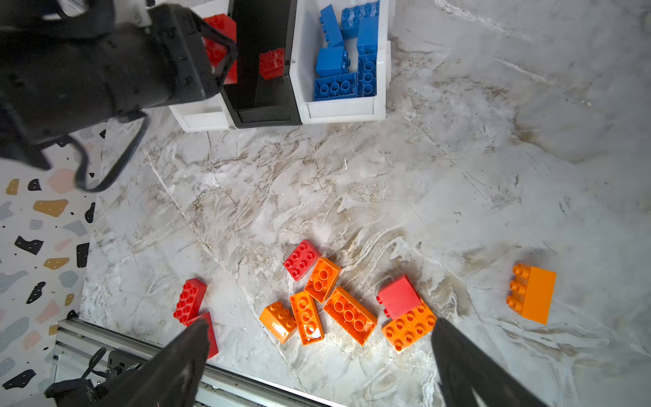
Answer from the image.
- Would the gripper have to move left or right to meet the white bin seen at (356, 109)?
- Right for the white bin seen at (356, 109).
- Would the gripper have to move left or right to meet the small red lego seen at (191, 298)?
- Left for the small red lego seen at (191, 298).
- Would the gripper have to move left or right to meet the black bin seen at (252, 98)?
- Left for the black bin seen at (252, 98).
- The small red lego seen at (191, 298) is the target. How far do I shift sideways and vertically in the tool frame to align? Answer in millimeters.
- The gripper should go 216 millimeters to the left and 224 millimeters down.
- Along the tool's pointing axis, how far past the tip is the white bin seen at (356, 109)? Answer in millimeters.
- Approx. 258 millimeters.
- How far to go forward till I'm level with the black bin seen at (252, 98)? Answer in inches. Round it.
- 15 inches from the fingertips.
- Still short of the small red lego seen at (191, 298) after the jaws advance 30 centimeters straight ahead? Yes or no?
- No
